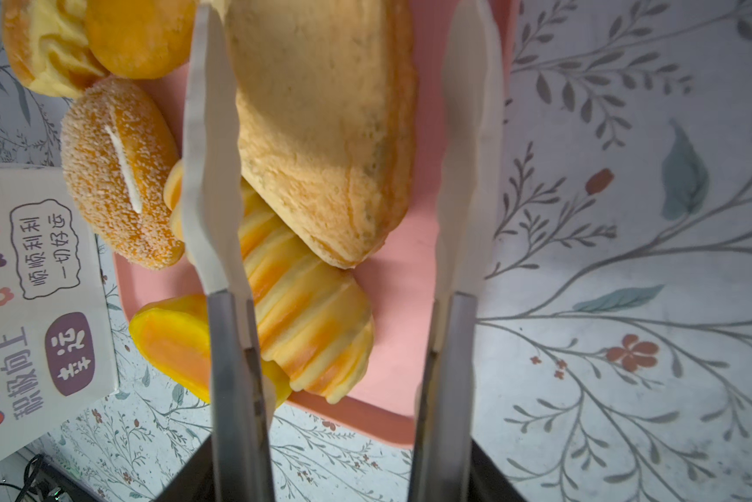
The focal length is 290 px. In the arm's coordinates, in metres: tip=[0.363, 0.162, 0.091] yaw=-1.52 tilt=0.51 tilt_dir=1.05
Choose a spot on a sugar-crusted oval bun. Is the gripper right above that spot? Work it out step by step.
Sugar-crusted oval bun: pixel (118, 176)
Going straight down, the gripper lands at: (394, 326)
Error right in the image ≈ -0.146 m
Error up in the image ≈ 0.076 m
Image right, in the arm's axes = (cos(yaw), sin(yaw)) = (cos(-1.52), sin(-1.52)) = (0.051, -0.999)
Image up, in the arm's axes = (-sin(yaw), cos(yaw)) = (0.999, 0.051)
Move = error right × image right + error up × image up = -0.146 × (0.051, -0.999) + 0.076 × (0.999, 0.051) = (0.068, 0.150) m
Goal = tip + move = (0.363, 0.162) + (0.068, 0.150) = (0.431, 0.312) m
Length of the move = √(0.068² + 0.150²) = 0.165 m
Lined up (within 0.02 m)? 0.165 ≥ 0.02, so no
